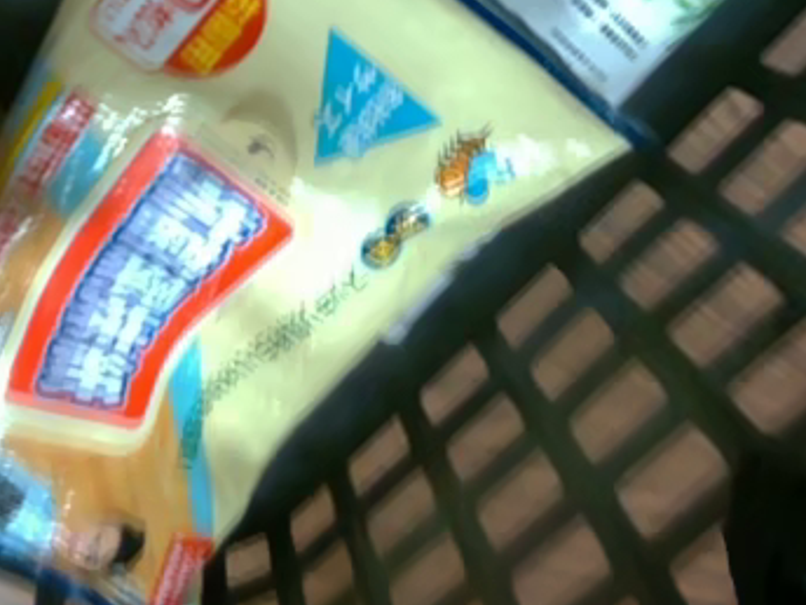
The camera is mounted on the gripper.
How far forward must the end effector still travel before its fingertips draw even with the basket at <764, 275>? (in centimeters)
8.8 centimeters
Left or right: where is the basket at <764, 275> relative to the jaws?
right
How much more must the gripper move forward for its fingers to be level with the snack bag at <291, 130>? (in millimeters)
100 millimeters
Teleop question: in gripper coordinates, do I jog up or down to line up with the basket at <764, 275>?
down
